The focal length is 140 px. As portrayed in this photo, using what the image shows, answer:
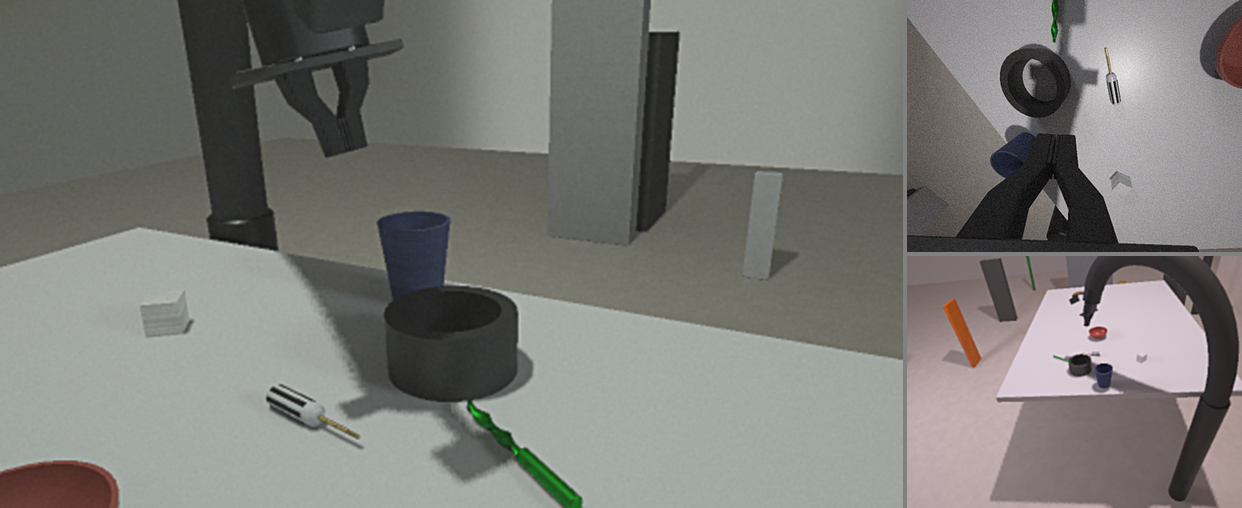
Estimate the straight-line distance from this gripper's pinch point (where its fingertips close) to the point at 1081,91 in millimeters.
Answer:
174

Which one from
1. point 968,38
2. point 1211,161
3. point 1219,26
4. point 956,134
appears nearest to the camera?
point 1219,26

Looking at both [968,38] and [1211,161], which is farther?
[1211,161]

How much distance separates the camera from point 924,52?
3.154 ft

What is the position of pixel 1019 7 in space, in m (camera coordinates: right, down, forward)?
(-0.079, -0.172, 0.208)

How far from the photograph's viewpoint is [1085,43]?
217 millimetres

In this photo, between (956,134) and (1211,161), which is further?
(956,134)

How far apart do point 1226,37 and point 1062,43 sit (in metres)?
0.201

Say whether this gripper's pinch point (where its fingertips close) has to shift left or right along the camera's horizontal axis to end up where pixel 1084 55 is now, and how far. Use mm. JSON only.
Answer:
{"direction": "right", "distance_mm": 28}

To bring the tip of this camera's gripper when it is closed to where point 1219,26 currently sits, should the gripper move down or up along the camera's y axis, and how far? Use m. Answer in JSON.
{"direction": "up", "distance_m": 0.139}

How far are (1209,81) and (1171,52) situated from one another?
7.4 cm

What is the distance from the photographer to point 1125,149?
0.963ft

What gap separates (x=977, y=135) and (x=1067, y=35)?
133.4cm

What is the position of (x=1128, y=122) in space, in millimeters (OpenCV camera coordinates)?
(100, -5, 266)

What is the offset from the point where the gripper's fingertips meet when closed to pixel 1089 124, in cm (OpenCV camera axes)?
(4.2, -1.3, 18.6)

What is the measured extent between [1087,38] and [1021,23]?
0.103m

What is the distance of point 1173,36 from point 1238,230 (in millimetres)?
488

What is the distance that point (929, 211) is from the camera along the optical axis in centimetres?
173.6

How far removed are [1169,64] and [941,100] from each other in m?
1.500

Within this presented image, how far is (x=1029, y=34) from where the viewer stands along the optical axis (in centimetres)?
22.3

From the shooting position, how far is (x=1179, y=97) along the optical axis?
23.2 centimetres

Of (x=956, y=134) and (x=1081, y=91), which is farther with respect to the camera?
(x=956, y=134)

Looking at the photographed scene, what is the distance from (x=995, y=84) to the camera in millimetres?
272

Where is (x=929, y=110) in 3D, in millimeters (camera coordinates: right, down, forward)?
(-1204, -133, 1191)

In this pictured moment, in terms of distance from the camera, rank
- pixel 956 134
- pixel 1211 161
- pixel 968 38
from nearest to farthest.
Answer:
pixel 968 38 < pixel 1211 161 < pixel 956 134

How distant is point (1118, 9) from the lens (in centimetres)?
19.2

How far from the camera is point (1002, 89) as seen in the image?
0.221 metres
